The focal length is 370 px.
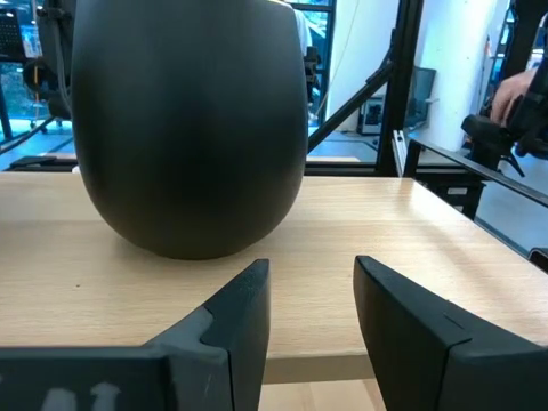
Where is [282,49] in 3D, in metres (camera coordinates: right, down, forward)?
(0.003, -0.061, 0.145)

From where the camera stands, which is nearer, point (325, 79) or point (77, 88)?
point (77, 88)

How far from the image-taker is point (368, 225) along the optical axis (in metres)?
0.23

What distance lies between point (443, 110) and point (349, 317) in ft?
15.73

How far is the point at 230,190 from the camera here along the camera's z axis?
0.15 m

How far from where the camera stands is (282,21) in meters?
0.14

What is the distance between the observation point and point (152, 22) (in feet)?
0.42

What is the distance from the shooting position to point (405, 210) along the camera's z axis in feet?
0.84

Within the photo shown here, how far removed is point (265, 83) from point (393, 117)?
0.69 metres

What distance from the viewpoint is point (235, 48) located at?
133 mm

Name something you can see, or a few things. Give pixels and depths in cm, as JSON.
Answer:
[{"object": "black mug", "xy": [191, 126], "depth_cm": 13.6}]

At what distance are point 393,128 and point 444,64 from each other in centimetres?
409.9

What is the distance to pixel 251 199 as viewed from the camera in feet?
0.51

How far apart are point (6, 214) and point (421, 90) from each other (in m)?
4.80

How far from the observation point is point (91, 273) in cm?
16.3

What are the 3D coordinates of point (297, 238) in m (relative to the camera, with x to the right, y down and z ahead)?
(0.013, 0.018, 0.209)

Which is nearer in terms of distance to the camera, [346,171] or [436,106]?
[346,171]

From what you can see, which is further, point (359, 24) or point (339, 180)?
point (359, 24)
